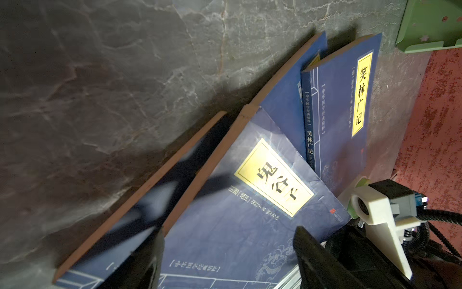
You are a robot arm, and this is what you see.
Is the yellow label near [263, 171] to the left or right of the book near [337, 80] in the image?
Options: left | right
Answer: left
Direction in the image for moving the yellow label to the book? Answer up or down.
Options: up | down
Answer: up
